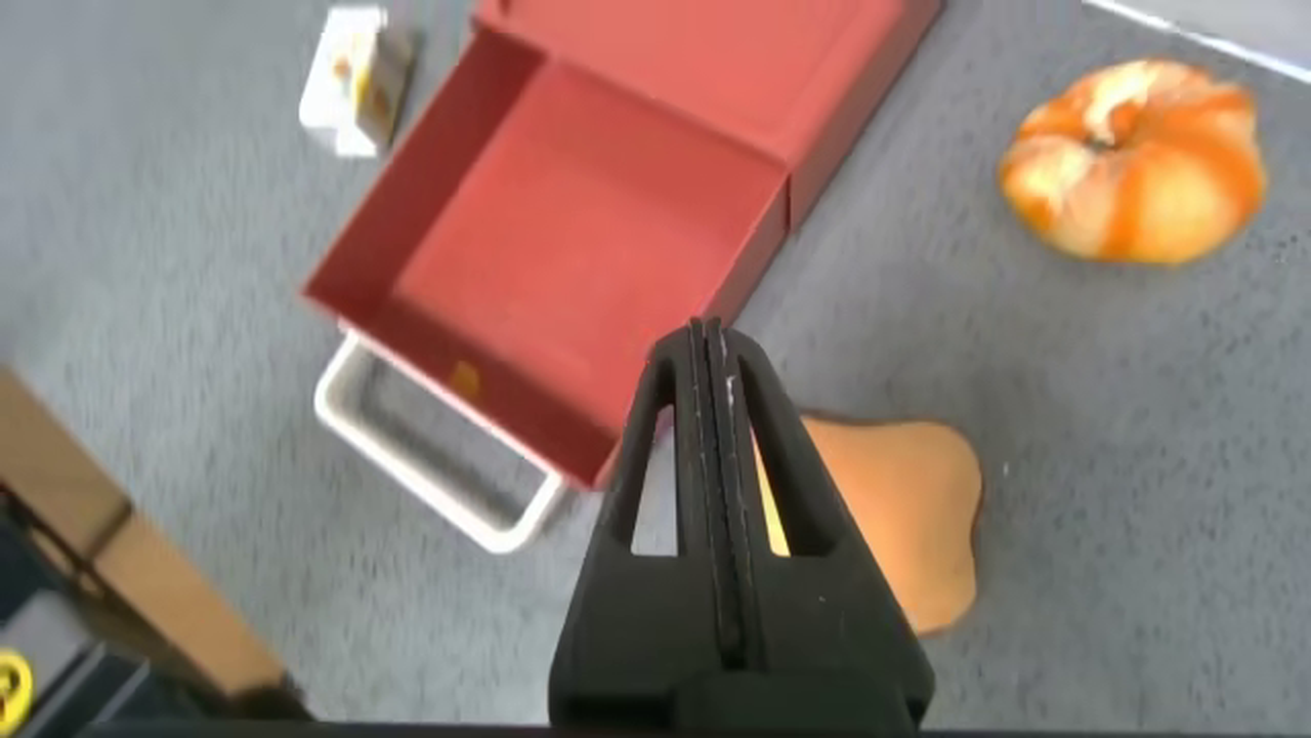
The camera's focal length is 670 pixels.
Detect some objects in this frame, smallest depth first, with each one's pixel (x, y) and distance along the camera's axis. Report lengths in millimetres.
1. peeled tangerine: [1144, 160], 296 mm
2. peeled tangerine: [912, 490], 298 mm
3. small white box: [355, 87], 401 mm
4. brown cardboard box: [44, 466], 468 mm

